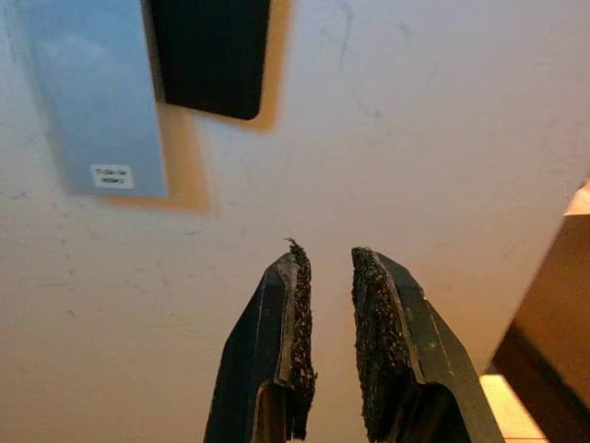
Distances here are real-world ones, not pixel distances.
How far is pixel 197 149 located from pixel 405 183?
0.365ft

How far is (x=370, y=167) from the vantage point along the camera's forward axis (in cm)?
19.8

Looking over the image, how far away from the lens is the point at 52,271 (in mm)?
228

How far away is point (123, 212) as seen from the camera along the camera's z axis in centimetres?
20.7

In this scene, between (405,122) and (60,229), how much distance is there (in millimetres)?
198

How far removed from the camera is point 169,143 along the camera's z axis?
7.23 inches

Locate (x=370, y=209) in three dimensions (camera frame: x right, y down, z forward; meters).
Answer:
(0.042, -0.004, 0.211)

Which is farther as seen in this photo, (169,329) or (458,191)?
(169,329)

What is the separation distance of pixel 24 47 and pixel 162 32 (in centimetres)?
6.3

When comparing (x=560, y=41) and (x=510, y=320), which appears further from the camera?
(x=510, y=320)

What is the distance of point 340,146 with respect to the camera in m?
0.192

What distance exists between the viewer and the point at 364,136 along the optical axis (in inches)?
7.45

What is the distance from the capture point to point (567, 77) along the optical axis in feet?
0.574

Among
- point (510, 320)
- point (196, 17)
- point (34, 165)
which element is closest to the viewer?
point (196, 17)

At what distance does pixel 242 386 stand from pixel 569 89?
201mm

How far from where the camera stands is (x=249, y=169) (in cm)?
19.6

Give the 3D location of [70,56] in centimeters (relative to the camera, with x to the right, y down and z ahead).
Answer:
(-9.4, -6.7, 15.6)

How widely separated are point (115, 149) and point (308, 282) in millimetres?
131

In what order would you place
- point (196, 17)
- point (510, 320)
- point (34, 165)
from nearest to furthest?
1. point (196, 17)
2. point (34, 165)
3. point (510, 320)

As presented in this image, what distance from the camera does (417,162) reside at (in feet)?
0.648

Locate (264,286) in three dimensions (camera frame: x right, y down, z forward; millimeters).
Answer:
(-7, 17, 88)

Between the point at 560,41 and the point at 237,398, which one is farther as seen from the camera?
the point at 560,41

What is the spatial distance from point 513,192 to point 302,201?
117 millimetres
